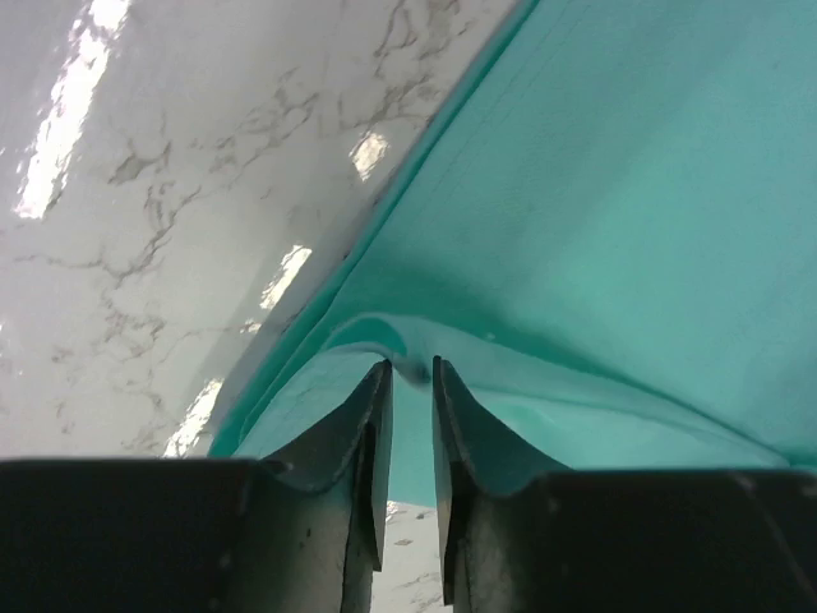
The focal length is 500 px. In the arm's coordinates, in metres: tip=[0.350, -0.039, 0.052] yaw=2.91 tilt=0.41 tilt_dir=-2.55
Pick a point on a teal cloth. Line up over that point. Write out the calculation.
Teal cloth: pixel (594, 235)
Spot straight below the gripper: (380, 302)
Gap right in the image: about 0.085 m
Gap up in the image: about 0.016 m
Image right, in the arm's axes = (cos(yaw), sin(yaw)) = (cos(2.91), sin(2.91)) = (-0.973, 0.230)
Image up, in the arm's axes = (-sin(yaw), cos(yaw)) = (-0.230, -0.973)
Move = gap right * image right + gap up * image up = 0.085 * (-0.973, 0.230) + 0.016 * (-0.230, -0.973) = (-0.086, 0.004) m
Target = tip + move = (0.350, -0.039) + (-0.086, 0.004) = (0.264, -0.035) m
Length of the move = sqrt((-0.086)^2 + 0.004^2) = 0.086 m
Already lined up (within 0.02 m)? 0.086 >= 0.02, so no
